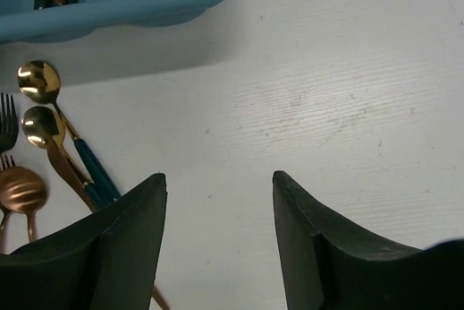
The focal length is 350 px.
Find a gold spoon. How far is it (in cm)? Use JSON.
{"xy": [20, 189], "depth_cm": 34.5}
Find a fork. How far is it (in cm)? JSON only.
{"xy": [6, 132], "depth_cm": 37.4}
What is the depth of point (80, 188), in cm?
35.3
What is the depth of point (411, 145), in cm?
32.9
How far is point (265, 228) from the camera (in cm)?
33.3
